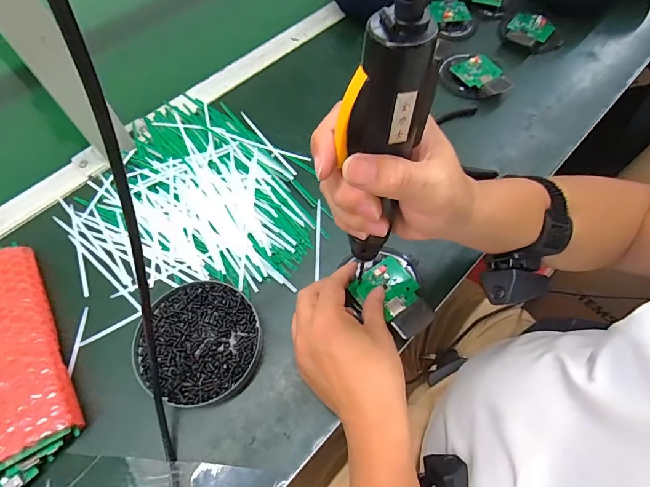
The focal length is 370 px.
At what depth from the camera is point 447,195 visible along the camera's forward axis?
21.3 cm

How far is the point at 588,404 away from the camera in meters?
0.26

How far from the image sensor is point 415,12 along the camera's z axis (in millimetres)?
150

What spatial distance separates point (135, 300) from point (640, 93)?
1.08m

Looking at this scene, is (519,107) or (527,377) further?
(519,107)

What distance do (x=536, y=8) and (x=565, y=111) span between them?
22.6 cm

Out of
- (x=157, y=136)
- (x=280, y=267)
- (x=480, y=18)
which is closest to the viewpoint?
(x=280, y=267)

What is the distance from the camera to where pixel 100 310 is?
0.38 m

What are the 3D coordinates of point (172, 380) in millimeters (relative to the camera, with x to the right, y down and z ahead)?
(-133, 120, 326)

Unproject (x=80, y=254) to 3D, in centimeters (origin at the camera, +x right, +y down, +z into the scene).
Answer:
(-26.3, 1.2, 40.4)

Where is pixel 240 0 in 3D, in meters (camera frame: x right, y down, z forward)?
(-0.145, -0.420, 0.653)

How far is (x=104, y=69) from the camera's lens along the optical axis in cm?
69.3

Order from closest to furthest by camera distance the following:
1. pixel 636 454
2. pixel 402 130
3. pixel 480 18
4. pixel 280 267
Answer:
pixel 402 130
pixel 636 454
pixel 280 267
pixel 480 18

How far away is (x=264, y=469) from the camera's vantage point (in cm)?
31.2

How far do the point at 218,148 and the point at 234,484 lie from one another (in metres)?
0.36

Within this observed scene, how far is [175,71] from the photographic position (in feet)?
2.45

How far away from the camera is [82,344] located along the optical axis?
362 millimetres

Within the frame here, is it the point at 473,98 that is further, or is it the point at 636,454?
the point at 473,98

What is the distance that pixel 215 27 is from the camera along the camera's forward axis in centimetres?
69.2

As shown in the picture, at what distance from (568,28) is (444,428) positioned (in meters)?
0.66

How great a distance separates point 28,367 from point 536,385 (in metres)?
0.43

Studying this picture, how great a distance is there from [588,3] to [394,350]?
2.203ft

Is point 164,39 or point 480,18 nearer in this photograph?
point 480,18
